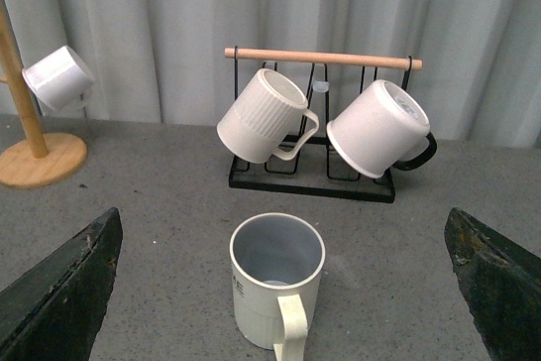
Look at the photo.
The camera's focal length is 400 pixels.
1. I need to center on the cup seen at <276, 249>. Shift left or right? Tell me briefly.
For the cup seen at <276, 249>, it's right.
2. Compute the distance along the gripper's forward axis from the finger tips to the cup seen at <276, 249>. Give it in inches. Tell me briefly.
The cup seen at <276, 249>: 8.0 inches.
